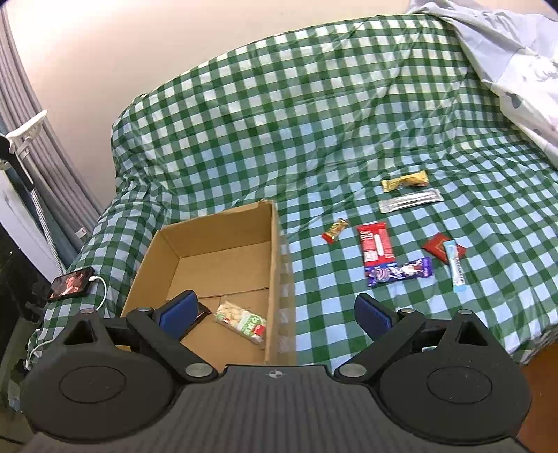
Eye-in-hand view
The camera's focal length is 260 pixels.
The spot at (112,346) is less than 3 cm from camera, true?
no

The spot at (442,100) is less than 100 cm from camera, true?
yes

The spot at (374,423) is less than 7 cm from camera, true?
yes

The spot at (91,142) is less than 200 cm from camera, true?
yes

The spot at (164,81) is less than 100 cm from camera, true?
yes

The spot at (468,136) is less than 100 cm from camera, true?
yes

